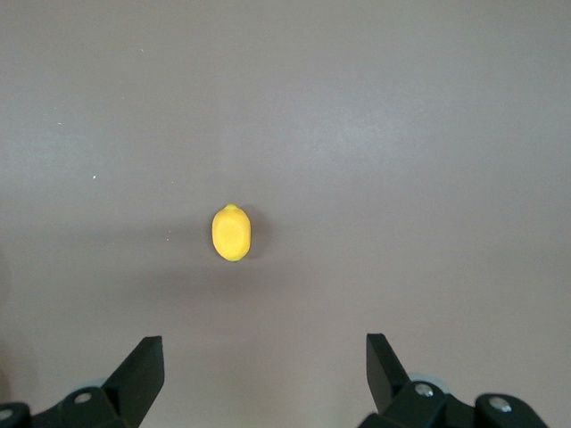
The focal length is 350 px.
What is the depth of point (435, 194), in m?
0.57
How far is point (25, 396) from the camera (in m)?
0.63
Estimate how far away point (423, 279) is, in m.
0.59
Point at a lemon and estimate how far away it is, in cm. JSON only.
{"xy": [230, 232], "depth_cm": 52.9}
